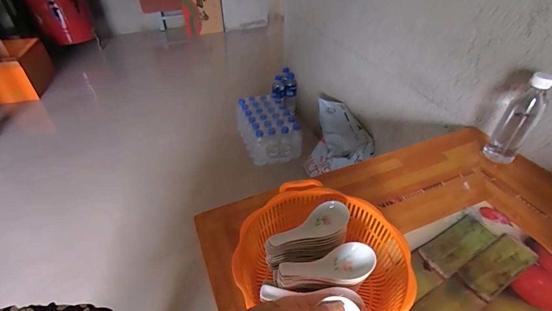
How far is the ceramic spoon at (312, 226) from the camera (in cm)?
40.8
